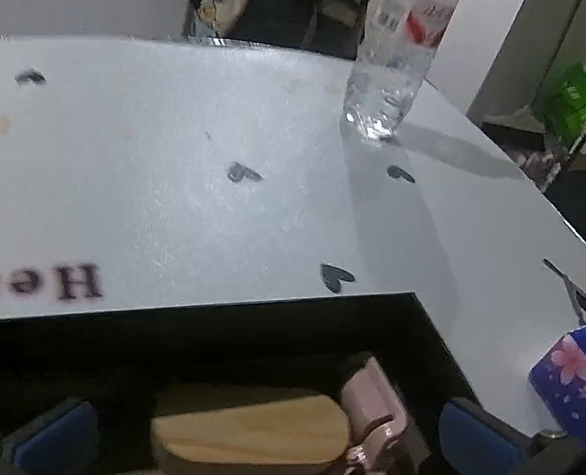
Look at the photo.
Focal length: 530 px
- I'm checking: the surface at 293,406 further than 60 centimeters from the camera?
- No
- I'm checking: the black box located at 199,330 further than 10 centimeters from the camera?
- Yes
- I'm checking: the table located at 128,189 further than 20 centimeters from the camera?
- Yes
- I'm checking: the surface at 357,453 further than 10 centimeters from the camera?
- Yes
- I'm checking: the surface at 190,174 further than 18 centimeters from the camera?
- Yes
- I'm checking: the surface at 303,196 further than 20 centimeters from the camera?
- Yes
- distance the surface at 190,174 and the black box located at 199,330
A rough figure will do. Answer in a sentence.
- That's roughly 20 centimeters.
